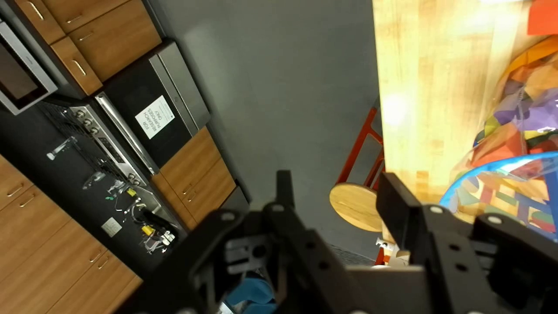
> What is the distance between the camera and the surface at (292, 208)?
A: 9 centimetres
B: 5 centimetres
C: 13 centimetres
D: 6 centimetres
C
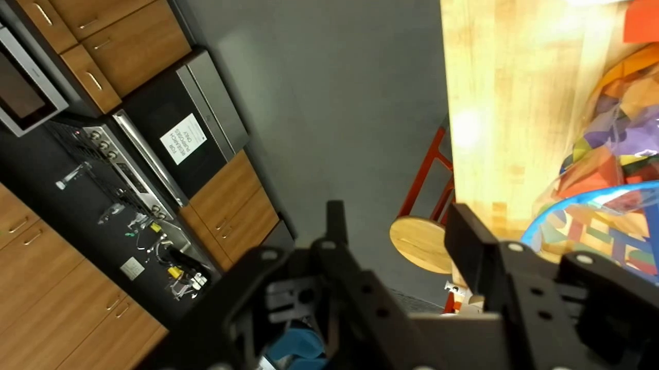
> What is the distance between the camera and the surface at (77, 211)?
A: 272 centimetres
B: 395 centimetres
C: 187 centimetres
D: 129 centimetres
A
